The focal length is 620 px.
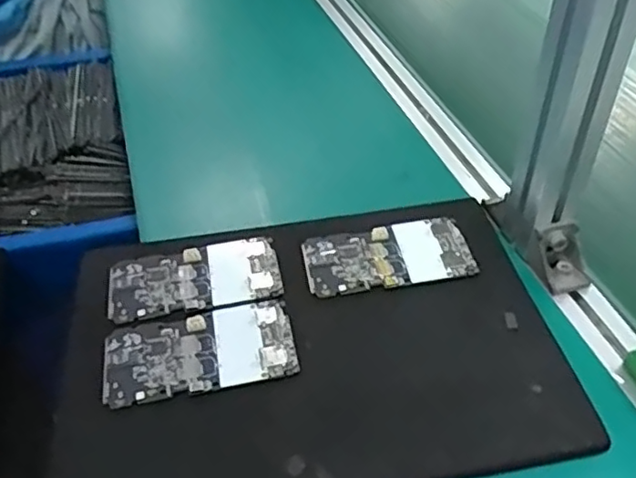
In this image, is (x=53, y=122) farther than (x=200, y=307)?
Yes

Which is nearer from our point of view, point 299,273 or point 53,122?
point 299,273

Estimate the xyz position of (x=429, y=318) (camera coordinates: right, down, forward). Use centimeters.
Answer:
(8.0, 5.7, 45.0)

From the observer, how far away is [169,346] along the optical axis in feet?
1.478

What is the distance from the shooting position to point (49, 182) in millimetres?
750

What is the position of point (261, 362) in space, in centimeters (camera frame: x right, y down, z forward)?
(-3.9, 8.7, 43.8)

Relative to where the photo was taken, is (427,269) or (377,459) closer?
(377,459)

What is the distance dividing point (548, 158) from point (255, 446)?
0.290 metres

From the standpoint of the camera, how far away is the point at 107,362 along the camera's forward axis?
0.440 m

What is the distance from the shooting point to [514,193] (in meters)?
0.503

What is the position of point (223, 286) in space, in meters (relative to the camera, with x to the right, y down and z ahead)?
(-0.075, 0.038, 0.495)

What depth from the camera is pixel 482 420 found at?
393 mm

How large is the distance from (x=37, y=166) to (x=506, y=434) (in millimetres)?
652

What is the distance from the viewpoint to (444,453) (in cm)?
38.5

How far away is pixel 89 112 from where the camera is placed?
0.893m

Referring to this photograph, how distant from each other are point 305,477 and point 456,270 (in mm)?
202

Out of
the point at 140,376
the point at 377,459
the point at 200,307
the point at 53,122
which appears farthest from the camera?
the point at 53,122

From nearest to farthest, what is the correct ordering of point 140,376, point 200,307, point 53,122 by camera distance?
point 140,376, point 200,307, point 53,122

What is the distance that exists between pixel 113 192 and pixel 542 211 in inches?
19.61

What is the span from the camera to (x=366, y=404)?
40.1cm

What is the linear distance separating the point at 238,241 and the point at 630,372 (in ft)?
1.023

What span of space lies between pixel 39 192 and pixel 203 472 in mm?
492

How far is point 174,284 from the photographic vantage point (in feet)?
1.625
